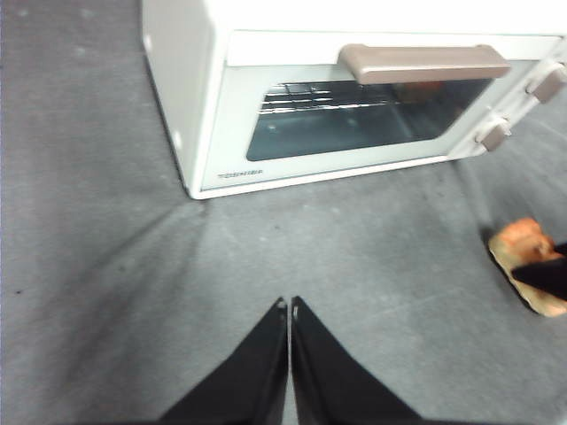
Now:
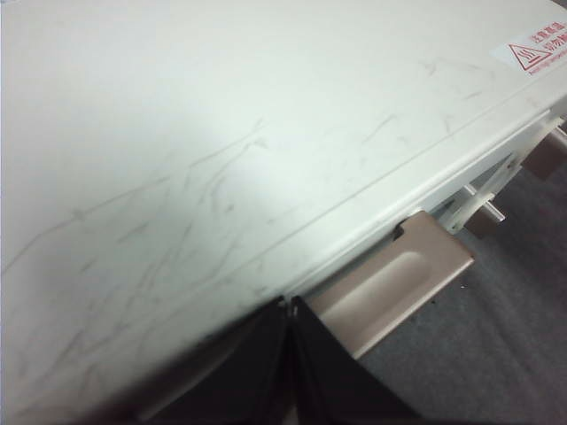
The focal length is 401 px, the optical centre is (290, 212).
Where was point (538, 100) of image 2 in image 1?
[554, 26]
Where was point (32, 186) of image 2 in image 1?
out of view
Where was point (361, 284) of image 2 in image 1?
[459, 52]
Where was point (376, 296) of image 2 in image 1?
[465, 58]
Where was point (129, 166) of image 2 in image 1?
out of view
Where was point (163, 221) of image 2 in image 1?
out of view
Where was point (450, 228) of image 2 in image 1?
[470, 141]
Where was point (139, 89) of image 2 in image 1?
out of view
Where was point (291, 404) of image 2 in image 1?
on the gripper
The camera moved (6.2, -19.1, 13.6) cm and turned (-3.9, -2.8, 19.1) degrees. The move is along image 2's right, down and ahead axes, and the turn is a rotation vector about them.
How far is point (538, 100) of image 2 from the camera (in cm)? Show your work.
Match in image 1: (554, 26)
Lens distortion: small
Without the rotation = (554, 26) rotated by (3.9, 2.8, -19.1) degrees = (508, -101)
Disparity in y = -101 - 100 = -201 px
Pixels from centre = -101 - 212 = -313 px
Depth = (focal length · move down - pixels from centre · move ahead) / disparity = (401 · (-19.1) - (-313) · 13.6) / (-201) = (-7659.1 - (-4256.8)) / (-201) = -3402.3 / (-201) = 16.9 cm
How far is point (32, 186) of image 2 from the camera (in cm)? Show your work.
Match in image 1: out of view, so can't triangulate
Depth by eye ≈ 12.8 cm
